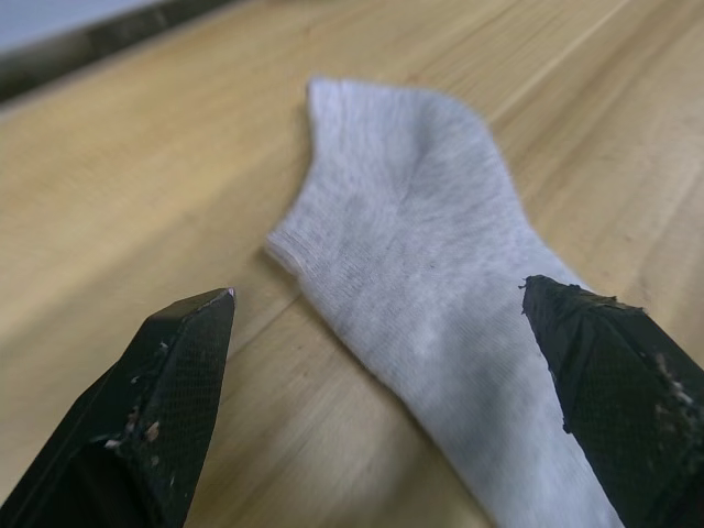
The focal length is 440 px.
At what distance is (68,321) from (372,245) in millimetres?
82

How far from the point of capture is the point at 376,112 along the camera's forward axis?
154mm

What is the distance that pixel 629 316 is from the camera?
75 mm

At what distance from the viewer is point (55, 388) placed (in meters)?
0.105

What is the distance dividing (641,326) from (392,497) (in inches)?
2.76

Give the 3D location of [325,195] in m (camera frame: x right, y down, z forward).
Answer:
(-0.007, -0.021, 0.132)

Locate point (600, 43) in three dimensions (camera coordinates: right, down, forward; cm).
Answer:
(12.2, -10.7, 21.0)

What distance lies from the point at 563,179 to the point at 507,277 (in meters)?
0.060

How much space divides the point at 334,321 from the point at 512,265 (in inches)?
2.33

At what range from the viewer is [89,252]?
0.119 m

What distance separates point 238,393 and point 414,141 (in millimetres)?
98

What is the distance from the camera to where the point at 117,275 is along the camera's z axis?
0.390 feet

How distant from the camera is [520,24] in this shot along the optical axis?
202 millimetres

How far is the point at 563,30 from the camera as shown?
0.681 feet

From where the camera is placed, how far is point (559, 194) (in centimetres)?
16.2

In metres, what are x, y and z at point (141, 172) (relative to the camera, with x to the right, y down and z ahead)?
(-0.061, -0.027, 0.130)

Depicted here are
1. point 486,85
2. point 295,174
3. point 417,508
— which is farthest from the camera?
point 486,85

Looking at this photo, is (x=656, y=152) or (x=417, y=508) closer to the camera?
(x=417, y=508)

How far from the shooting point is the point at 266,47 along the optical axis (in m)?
0.159

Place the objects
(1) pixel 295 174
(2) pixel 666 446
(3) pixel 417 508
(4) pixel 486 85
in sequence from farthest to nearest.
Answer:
(4) pixel 486 85 → (1) pixel 295 174 → (3) pixel 417 508 → (2) pixel 666 446

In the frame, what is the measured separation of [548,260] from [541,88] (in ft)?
0.287

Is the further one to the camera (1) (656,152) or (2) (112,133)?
(1) (656,152)

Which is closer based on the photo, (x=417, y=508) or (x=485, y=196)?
(x=417, y=508)
